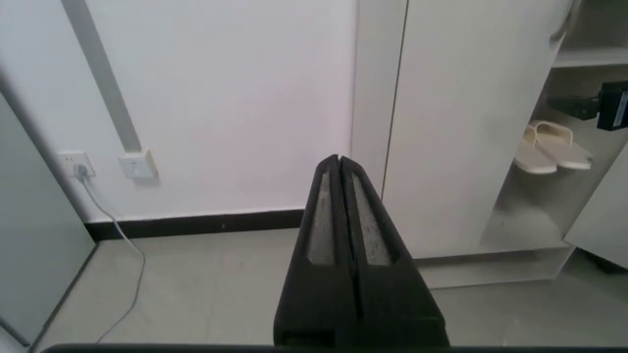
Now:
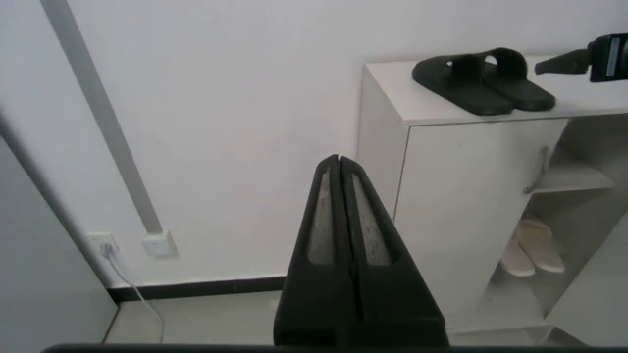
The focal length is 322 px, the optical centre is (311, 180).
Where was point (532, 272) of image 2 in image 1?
[554, 168]
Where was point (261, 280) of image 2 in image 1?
[252, 216]
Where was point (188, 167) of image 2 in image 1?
[168, 65]
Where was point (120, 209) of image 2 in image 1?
[94, 120]
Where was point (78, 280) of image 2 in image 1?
[49, 203]
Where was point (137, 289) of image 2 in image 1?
[118, 225]
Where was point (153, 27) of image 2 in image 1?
out of view
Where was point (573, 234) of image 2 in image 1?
[597, 130]
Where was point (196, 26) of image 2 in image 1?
out of view
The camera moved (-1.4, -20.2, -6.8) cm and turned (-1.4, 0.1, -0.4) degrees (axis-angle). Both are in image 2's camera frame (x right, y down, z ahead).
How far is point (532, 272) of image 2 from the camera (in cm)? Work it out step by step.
In image 1: (554, 168)
Lens distortion: small
Corrected for the turn = (554, 168) rotated by (1.4, -0.1, 0.4) degrees = (554, 162)
Shift in y = 162 - 272 = -110 px
Pixels from centre = 162 - 180 = -18 px
Depth = (focal length * move down - pixels from centre * move ahead) / shift = (322 * (-20.2) - (-18) * (-6.8)) / (-110) = (-6504.4 - 122.4) / (-110) = -6626.8 / (-110) = 60.2 cm
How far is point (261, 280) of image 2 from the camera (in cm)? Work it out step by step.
In image 1: (252, 216)
Lens distortion: small
Corrected for the turn = (252, 216) rotated by (1.4, -0.1, 0.4) degrees = (251, 208)
Shift in y = 208 - 280 = -72 px
Pixels from centre = 208 - 180 = 28 px
Depth = (focal length * move down - pixels from centre * move ahead) / shift = (322 * (-20.2) - 28 * (-6.8)) / (-72) = (-6504.4 - (-190.4)) / (-72) = -6314 / (-72) = 87.7 cm
